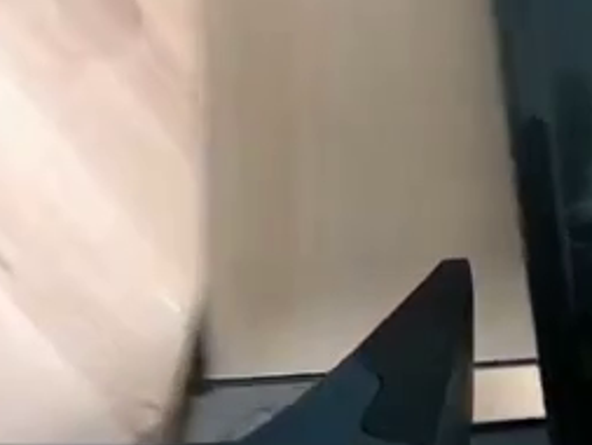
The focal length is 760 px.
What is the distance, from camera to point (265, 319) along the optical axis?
29.7cm

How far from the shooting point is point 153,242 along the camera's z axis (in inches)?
11.34

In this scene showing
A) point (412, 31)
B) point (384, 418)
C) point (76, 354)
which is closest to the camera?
point (384, 418)

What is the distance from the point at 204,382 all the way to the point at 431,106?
0.134 m

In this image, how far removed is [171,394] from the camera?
304mm

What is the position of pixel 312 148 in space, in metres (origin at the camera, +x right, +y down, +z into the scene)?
(0.007, -0.027, 0.279)

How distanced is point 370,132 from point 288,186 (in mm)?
35

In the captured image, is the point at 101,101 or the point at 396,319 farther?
the point at 101,101

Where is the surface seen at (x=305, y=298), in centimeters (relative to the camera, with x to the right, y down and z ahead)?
(0.5, 2.8, 29.5)

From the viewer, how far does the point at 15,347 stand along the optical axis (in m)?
0.298

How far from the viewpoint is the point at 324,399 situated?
0.068 m

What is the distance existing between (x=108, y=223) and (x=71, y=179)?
2.0 centimetres

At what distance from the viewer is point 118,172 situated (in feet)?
0.922

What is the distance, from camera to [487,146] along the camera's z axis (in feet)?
0.919

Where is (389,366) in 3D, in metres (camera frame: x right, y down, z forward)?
(0.009, 0.014, 0.073)

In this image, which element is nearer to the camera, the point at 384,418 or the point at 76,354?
the point at 384,418

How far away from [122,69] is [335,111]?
73mm

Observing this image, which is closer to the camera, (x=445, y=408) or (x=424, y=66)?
(x=445, y=408)

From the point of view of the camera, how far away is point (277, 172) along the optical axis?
0.924 feet

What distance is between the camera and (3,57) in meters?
0.270

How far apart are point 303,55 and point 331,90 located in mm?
16

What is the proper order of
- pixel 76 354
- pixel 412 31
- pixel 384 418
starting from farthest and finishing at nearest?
pixel 76 354 → pixel 412 31 → pixel 384 418

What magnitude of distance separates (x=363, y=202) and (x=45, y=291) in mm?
115
